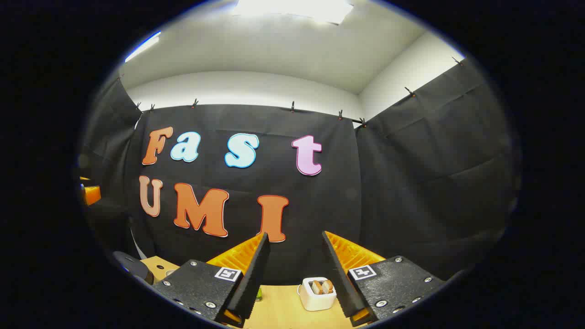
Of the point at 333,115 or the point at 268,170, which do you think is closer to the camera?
the point at 268,170

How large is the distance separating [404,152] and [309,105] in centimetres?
131.8

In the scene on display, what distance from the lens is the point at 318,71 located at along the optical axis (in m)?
1.651

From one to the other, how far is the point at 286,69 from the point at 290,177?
6.084 feet

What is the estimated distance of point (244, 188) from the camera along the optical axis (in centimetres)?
80.0

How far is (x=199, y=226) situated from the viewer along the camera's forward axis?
2.217 ft

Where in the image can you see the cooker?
(132,267)

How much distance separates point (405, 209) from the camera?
0.589 m

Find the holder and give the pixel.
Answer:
(316, 292)

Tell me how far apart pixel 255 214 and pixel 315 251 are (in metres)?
0.445

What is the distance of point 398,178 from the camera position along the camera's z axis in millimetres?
703

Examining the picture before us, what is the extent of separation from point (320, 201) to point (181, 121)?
48.50 inches

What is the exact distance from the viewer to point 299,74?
5.753ft

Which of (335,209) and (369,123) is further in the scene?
(369,123)

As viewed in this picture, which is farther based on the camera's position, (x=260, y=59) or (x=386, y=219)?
(x=260, y=59)

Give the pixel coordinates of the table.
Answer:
(283, 310)

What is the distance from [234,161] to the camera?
0.841m

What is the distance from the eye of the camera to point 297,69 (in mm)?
1644

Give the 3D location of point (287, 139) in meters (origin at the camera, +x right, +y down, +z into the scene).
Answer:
(-0.042, -0.215, 0.949)

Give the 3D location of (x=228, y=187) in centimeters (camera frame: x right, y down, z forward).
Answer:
(-38.1, 12.6, 78.4)
